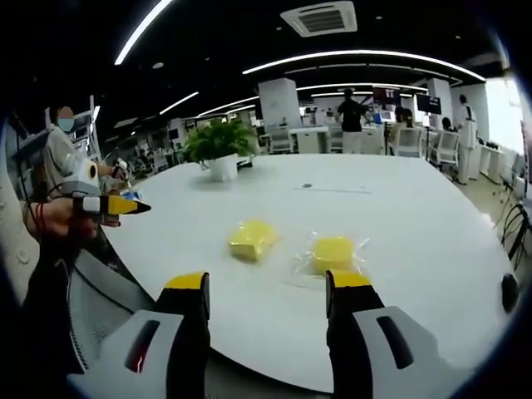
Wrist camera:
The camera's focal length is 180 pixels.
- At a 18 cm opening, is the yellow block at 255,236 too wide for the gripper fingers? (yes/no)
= No
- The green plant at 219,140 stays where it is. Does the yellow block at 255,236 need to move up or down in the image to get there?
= up
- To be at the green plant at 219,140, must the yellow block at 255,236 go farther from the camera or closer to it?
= farther
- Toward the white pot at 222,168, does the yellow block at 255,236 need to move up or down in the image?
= up
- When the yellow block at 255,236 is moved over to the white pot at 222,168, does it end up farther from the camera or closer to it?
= farther
